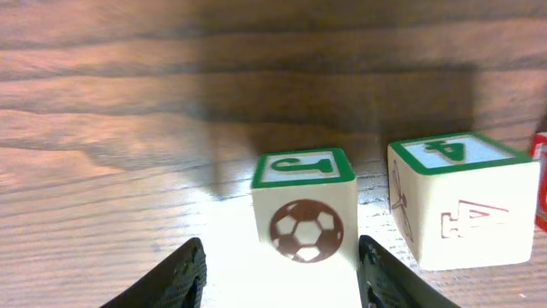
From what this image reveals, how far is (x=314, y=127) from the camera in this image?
0.104 m

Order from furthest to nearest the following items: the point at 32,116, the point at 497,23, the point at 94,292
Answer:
the point at 94,292
the point at 32,116
the point at 497,23

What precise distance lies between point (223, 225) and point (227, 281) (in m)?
0.029

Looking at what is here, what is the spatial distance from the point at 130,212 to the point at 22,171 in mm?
46

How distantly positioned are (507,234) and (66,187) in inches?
6.08

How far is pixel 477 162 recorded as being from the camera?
0.254 ft

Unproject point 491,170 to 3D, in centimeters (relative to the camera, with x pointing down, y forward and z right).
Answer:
(0.4, 7.4, 5.5)

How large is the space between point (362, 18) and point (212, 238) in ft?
0.324

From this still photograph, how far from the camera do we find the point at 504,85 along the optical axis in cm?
9.4

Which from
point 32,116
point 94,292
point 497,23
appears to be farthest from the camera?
point 94,292

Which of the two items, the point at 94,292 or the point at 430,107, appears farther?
the point at 94,292

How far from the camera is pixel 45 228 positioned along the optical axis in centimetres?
12.7

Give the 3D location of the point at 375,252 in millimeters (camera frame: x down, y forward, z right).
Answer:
(29, 85, 30)

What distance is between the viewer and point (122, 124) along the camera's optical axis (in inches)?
4.28

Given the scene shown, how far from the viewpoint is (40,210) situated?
0.124 m

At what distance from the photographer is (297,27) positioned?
0.307 ft

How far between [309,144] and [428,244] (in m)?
0.049

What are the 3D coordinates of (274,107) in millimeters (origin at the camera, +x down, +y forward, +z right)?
(-16, 102, 1)

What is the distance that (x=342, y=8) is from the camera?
0.091 meters

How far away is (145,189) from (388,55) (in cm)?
10.2

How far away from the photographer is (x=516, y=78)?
0.093m

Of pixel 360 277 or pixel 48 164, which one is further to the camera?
pixel 48 164
